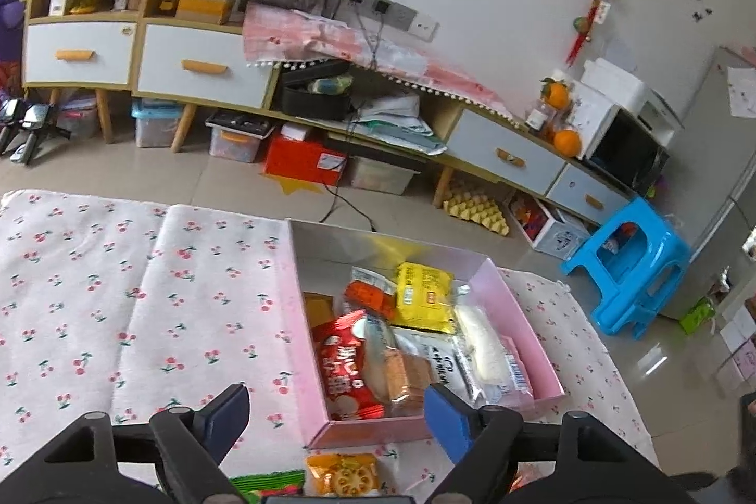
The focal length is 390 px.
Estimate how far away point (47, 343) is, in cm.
22.8
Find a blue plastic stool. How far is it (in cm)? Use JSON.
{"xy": [639, 278], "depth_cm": 104.1}
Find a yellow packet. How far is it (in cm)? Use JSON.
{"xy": [424, 306], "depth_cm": 35.3}
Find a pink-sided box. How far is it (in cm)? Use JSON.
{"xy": [317, 255], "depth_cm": 37.7}
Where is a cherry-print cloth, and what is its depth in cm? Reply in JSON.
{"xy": [126, 309], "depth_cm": 27.4}
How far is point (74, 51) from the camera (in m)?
0.695
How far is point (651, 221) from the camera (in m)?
1.015
